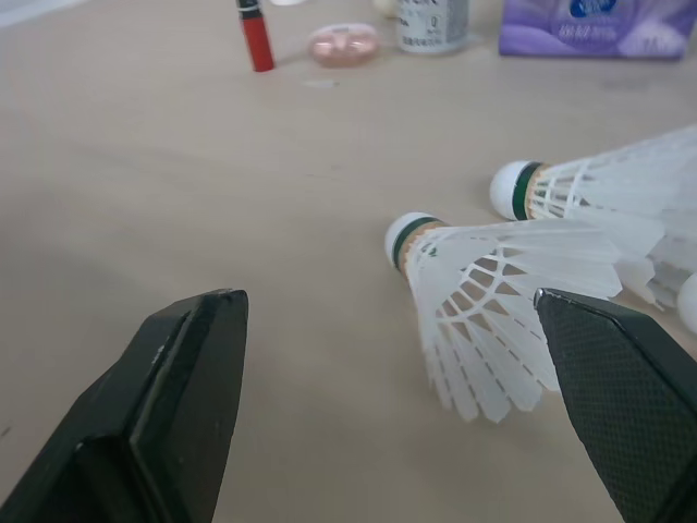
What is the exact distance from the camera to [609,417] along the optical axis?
0.240ft

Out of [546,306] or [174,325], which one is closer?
[174,325]

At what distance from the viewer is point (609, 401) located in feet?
0.240

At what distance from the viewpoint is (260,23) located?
0.347 metres

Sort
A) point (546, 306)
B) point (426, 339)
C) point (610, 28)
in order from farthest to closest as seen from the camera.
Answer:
point (610, 28), point (426, 339), point (546, 306)

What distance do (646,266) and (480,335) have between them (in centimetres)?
6.9

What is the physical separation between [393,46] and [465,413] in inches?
14.79

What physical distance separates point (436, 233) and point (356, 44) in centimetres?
27.0

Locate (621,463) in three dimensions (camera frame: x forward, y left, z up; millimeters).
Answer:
(70, -45, -33)

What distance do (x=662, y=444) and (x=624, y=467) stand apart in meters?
0.011

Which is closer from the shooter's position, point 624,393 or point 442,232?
point 624,393

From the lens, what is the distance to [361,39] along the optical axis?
0.370 metres

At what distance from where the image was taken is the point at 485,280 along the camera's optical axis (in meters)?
0.165

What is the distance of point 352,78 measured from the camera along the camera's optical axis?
365mm

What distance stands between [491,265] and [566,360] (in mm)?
81

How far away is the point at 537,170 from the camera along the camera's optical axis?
0.198 m

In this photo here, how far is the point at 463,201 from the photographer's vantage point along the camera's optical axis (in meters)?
0.230

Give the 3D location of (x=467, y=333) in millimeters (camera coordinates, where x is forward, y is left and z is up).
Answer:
(158, -44, -26)

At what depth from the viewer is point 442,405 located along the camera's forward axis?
5.54 inches

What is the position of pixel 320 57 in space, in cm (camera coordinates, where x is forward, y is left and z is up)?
(37.6, 2.5, 18.3)

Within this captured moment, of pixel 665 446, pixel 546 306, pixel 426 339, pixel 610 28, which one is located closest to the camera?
pixel 665 446

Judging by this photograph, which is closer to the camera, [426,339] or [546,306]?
[546,306]
